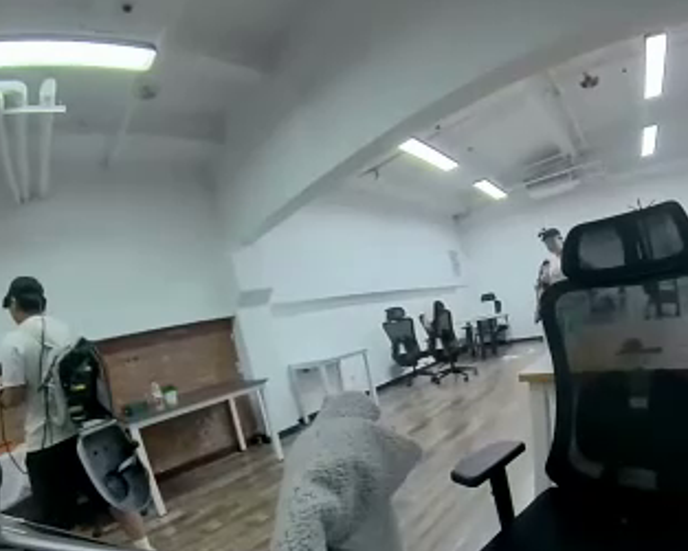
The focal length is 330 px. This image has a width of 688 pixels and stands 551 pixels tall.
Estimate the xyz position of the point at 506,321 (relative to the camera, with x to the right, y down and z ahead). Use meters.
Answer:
(3.120, 0.746, 6.143)

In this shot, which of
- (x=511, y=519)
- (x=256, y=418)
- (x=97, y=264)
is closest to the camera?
(x=511, y=519)

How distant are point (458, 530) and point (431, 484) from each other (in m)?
0.500

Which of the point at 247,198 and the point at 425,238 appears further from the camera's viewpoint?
the point at 425,238

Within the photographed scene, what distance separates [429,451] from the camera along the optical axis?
2190 millimetres

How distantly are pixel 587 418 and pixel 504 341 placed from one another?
6.015m

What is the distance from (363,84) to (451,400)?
9.974ft

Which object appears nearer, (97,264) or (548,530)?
(548,530)

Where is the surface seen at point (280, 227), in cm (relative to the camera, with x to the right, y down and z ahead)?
(-72.6, -57.7, 393.9)

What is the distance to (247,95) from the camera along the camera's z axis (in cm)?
304.1

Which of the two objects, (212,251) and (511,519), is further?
(212,251)

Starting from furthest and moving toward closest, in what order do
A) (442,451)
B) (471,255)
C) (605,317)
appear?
(471,255), (442,451), (605,317)

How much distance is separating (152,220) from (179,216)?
27.8cm

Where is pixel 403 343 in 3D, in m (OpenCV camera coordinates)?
(0.877, 0.961, 4.783)

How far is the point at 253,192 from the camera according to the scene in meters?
3.105

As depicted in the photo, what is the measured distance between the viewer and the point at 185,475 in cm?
242.0

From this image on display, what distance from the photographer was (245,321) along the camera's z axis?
332.5cm

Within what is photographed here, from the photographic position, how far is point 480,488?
151.1 cm

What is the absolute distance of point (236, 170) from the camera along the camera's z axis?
10.721 ft

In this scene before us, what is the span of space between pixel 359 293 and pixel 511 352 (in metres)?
2.970

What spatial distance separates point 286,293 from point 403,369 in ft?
7.751

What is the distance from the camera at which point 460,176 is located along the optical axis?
5.711 meters

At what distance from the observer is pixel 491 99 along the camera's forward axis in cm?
388.6
